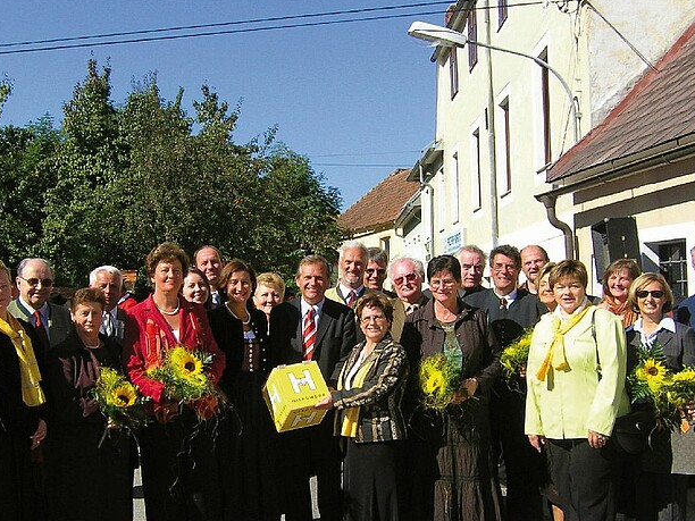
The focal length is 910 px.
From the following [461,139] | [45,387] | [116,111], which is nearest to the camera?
[45,387]

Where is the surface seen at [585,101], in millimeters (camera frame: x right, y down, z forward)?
(3496, -2342, 13844)

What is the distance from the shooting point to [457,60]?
2399 centimetres

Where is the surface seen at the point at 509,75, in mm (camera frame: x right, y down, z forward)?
(3119, -3586, 18081)

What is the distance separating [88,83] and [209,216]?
914 cm

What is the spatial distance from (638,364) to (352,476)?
77.4 inches

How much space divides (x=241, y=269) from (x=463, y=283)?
9.45ft

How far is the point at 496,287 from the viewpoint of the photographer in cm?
796

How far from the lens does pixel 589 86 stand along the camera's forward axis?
1370cm

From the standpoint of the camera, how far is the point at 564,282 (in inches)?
231

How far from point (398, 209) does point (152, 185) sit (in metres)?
26.1

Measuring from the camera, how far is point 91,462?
17.9ft

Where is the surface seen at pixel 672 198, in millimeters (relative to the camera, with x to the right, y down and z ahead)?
(3787, -723, 10999)

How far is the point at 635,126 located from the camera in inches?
476

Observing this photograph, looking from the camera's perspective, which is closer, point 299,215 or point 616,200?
point 616,200

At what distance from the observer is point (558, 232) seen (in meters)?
14.8

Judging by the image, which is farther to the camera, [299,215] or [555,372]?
[299,215]

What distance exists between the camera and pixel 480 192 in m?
21.3

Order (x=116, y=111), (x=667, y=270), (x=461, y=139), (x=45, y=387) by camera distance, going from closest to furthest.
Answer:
(x=45, y=387) < (x=667, y=270) < (x=461, y=139) < (x=116, y=111)

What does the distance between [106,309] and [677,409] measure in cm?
383

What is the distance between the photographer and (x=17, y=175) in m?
27.6

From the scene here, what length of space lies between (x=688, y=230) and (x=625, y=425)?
5.45 metres

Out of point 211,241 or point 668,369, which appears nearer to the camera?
point 668,369
